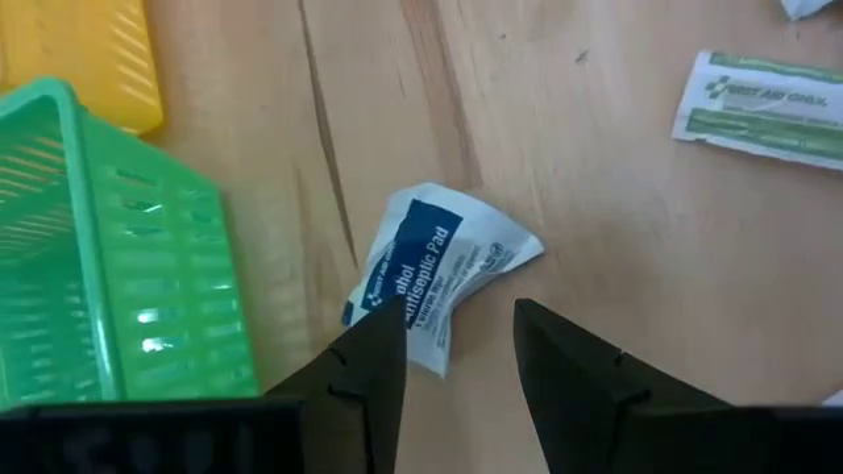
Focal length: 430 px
Operator: If this photo were mirrored side-to-side, on which side of centre would the green-printed strip be: right or left?
Robot: left
Operator: If the camera pans right, does the green-printed strip leave the frame later or earlier than whatever is at the centre right now?
Robot: later
Operator: In normalised coordinates running from -1 at the right edge to +1 at the left edge, is the green bin near <92, 263>'s horizontal coordinate negative or positive?
Robot: positive
